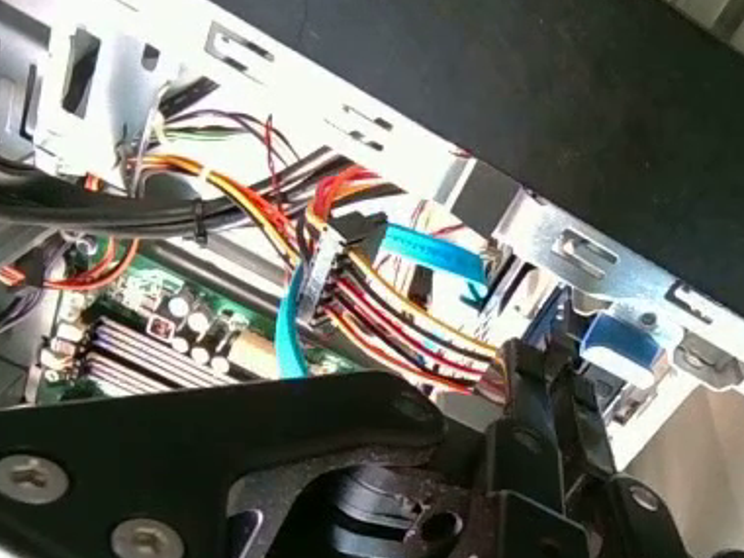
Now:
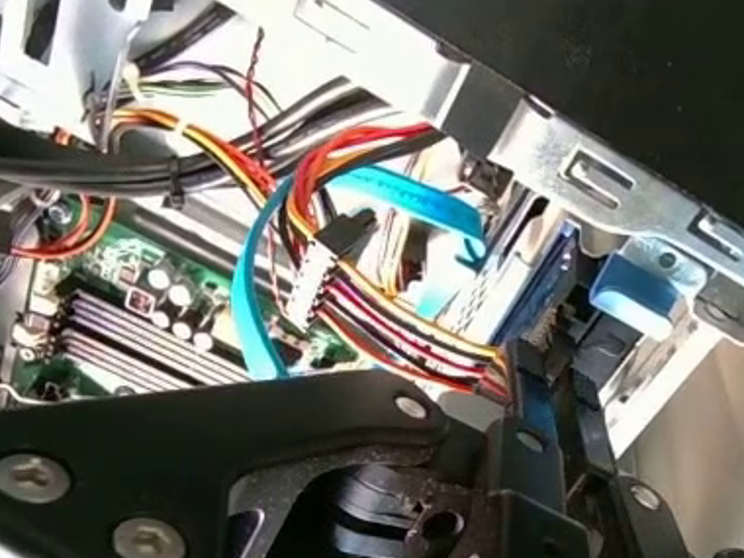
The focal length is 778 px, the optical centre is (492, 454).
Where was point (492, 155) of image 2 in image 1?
[494, 234]
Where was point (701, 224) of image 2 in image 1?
[677, 292]
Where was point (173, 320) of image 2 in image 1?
[191, 345]
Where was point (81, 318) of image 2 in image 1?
[104, 342]
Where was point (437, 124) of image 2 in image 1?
[447, 208]
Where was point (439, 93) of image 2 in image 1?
[448, 183]
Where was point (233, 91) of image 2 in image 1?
[252, 136]
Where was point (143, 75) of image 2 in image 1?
[168, 121]
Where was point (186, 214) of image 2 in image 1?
[206, 247]
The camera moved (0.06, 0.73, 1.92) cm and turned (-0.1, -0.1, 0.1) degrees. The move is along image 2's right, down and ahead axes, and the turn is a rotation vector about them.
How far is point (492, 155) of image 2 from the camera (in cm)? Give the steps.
In image 1: (494, 234)
Lens distortion: small
With the camera's turn undone = (494, 234) rotated by (0.1, 0.1, -0.1) degrees = (495, 233)
Disparity in y = 233 − 155 = 78 px
Pixels from centre = 233 − 454 = -221 px
Depth = (focal length × move down − pixels from centre × move ahead) ÷ disparity = (778 × 0.73 − (-221) × 1.92) ÷ 78 = (567.94 − (-424.32)) ÷ 78 = 992.26 ÷ 78 = 12.7 cm
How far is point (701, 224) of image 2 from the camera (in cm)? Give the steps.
In image 1: (677, 292)
Lens distortion: small
With the camera's turn undone = (677, 292) rotated by (0.1, 0.1, -0.1) degrees = (678, 290)
Disparity in y = 290 − 224 = 66 px
Pixels from centre = 290 − 454 = -164 px
Depth = (focal length × move down − pixels from centre × move ahead) ÷ disparity = (778 × 0.73 − (-164) × 1.92) ÷ 66 = (567.94 − (-314.88)) ÷ 66 = 882.82 ÷ 66 = 13.4 cm
